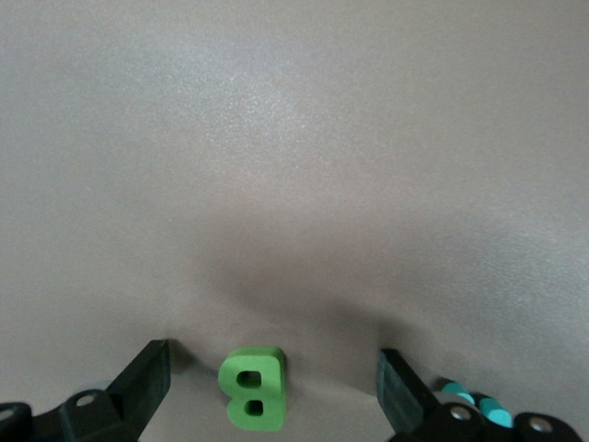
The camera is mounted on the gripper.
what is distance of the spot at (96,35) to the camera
about 13.6 centimeters

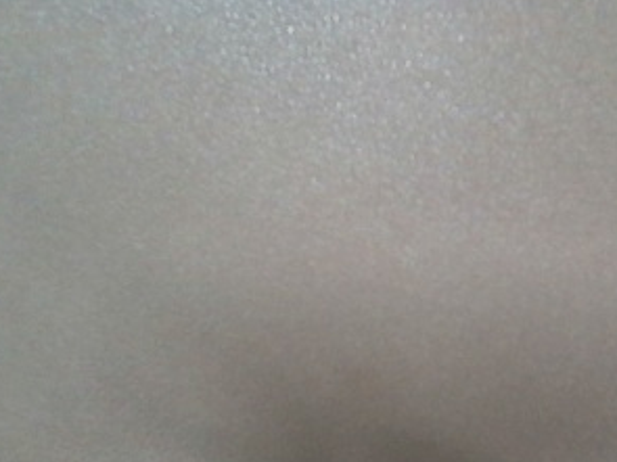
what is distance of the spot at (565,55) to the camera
about 12.8 centimeters

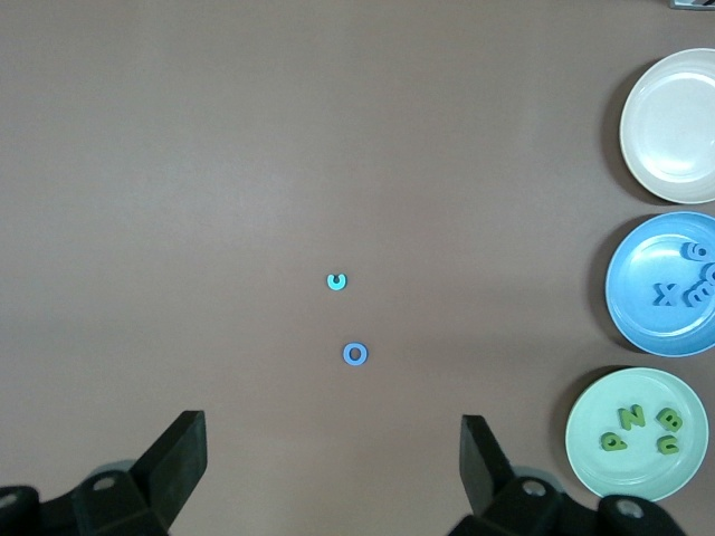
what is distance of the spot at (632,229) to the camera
about 59.4 centimeters

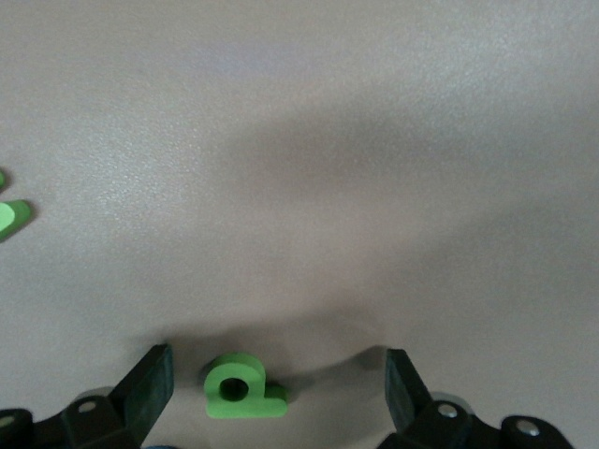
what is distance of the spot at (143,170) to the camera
about 13.4 centimeters

